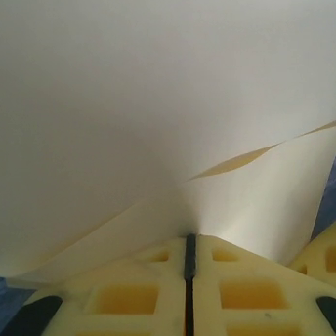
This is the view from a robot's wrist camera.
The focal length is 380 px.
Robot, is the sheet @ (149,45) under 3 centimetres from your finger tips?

No

